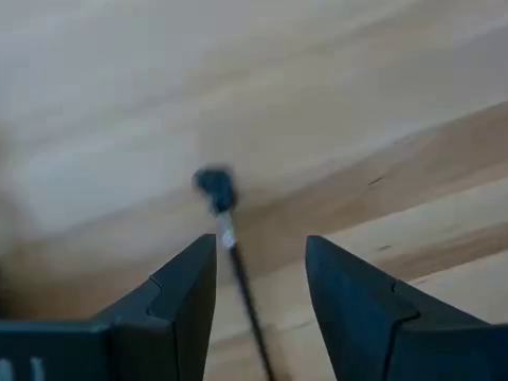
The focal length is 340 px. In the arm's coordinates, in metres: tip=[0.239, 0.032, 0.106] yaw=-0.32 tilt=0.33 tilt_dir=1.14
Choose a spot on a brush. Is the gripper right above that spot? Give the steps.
Brush: pixel (232, 242)
Where the gripper would land: (245, 220)
Gap right in the picture ~ -0.009 m
Gap up in the picture ~ -0.015 m
Picture right, in the arm's axes = (cos(yaw), sin(yaw)) = (cos(-0.32), sin(-0.32)) = (0.949, -0.315)
Picture up, in the arm's axes = (-sin(yaw), cos(yaw)) = (0.315, 0.949)
Move = gap right * picture right + gap up * picture up = -0.009 * (0.949, -0.315) + (-0.015) * (0.315, 0.949) = (-0.013, -0.011) m
Target = tip + move = (0.239, 0.032) + (-0.013, -0.011) = (0.226, 0.021) m
Distance to move = sqrt((-0.013)**2 + (-0.011)**2) = 0.017 m
Lined up (within 0.02 m)? 0.017 < 0.02, so yes
